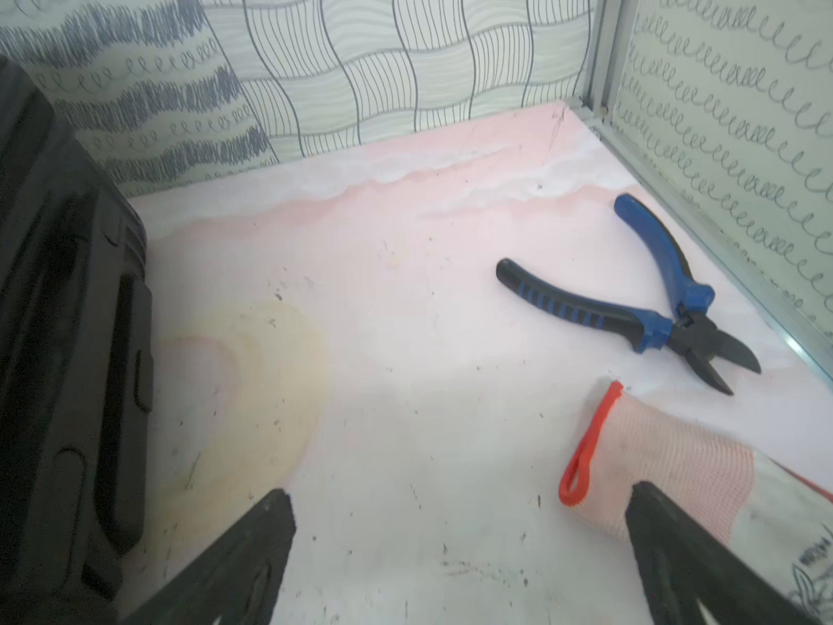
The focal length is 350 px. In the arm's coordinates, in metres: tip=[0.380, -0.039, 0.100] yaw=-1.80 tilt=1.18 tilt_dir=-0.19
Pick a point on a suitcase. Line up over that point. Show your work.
Suitcase: at (41, 324)
Where the gripper would land: (473, 560)
Gap right in the image ≈ -0.200 m
Gap up in the image ≈ 0.078 m
Image right, in the arm's axes = (cos(yaw), sin(yaw)) = (cos(-1.80), sin(-1.80)) = (-0.227, -0.974)
Image up, in the arm's axes = (-sin(yaw), cos(yaw)) = (0.974, -0.227)
Move = gap right · image right + gap up · image up = -0.200 · (-0.227, -0.974) + 0.078 · (0.974, -0.227) = (0.121, 0.177) m
Target = tip + move = (0.380, -0.039) + (0.121, 0.177) = (0.501, 0.138) m
Distance to move = √(0.121² + 0.177²) = 0.214 m
Lined up before moving (within 0.02 m)? 0.214 ≥ 0.02, so no
